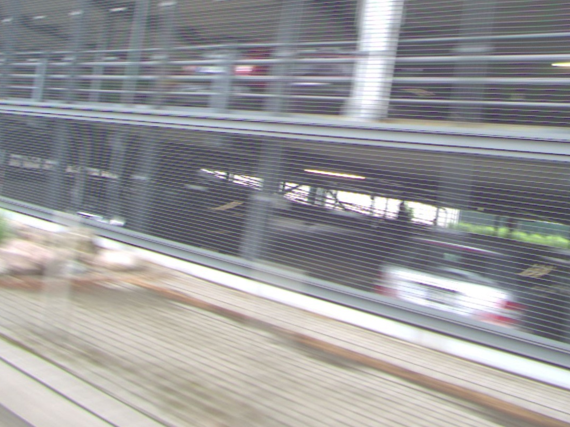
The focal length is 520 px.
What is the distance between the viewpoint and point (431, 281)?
18.8 ft

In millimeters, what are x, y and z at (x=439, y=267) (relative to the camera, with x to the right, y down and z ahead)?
(1587, 533, 5213)

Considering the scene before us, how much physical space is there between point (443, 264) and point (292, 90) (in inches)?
113

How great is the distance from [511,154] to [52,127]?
8321 mm

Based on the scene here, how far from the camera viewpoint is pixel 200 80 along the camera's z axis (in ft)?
25.8

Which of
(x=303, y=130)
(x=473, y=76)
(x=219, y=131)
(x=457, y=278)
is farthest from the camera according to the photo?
(x=219, y=131)

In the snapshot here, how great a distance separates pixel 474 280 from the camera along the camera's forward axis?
532 cm

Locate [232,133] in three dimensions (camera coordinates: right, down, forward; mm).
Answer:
(-680, -1038, 7089)

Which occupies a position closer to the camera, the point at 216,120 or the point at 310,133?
the point at 310,133

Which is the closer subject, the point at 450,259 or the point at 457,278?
the point at 450,259

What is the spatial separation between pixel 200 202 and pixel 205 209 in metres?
0.20

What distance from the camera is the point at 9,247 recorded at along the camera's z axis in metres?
6.31

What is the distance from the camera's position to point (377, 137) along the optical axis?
5671 mm

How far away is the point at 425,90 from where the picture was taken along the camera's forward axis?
5.47m

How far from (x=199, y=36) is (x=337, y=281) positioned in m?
5.42

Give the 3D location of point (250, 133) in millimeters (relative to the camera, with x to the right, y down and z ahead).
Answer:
(-435, -1005, 6866)

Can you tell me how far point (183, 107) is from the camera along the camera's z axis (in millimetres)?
9357

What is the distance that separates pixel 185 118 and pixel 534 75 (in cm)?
488

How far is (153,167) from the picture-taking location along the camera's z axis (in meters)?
8.24

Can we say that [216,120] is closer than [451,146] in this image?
No

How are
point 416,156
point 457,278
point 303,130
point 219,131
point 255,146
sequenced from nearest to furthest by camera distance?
point 457,278 < point 416,156 < point 303,130 < point 219,131 < point 255,146

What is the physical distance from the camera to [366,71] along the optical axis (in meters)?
5.71

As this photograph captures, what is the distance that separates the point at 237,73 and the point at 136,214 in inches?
102
